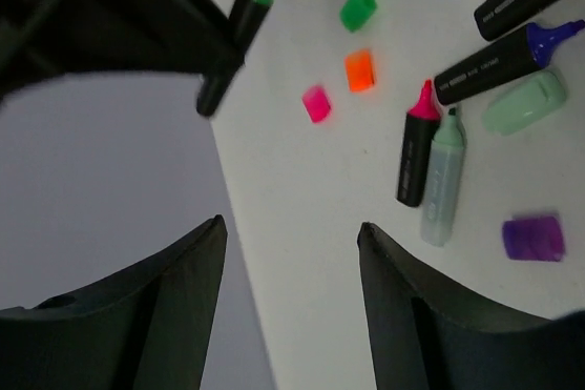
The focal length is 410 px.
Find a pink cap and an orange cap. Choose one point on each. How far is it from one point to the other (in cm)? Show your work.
Pink cap: at (315, 99), depth ≈ 41.8 cm
Orange cap: at (357, 62), depth ≈ 35.9 cm
Offset in the image plane ≈ 4.1 cm
Depth offset = 41.8 − 35.9 = 5.9 cm
Total distance = √(offset in the image plane² + depth offset²) = √(4.1² + 5.9²) = 7.2 cm
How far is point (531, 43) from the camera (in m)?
0.229
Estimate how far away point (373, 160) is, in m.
0.373
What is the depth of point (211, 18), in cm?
19.7
